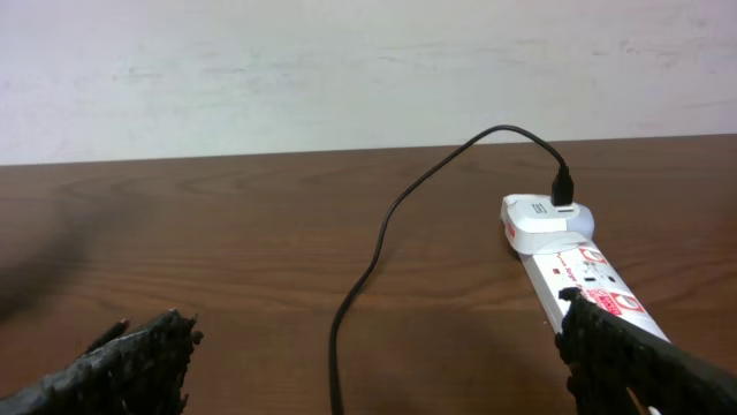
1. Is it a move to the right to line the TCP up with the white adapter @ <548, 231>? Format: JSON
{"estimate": true}
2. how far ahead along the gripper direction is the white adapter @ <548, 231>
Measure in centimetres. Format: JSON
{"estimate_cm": 21.1}
